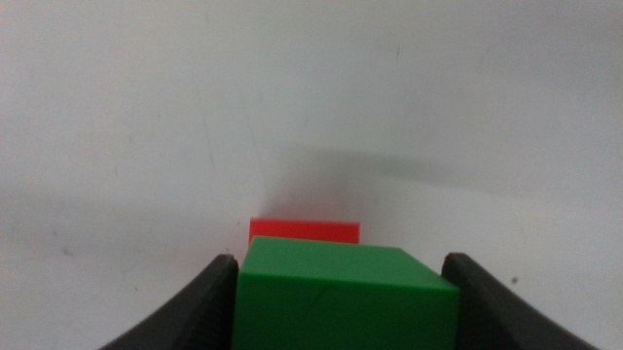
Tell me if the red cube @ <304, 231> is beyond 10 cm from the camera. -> Yes.
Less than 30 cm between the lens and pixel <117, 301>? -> Yes.
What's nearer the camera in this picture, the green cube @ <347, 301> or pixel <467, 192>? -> green cube @ <347, 301>
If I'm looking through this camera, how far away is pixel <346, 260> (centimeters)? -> 14.4
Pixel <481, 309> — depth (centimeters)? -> 9.1
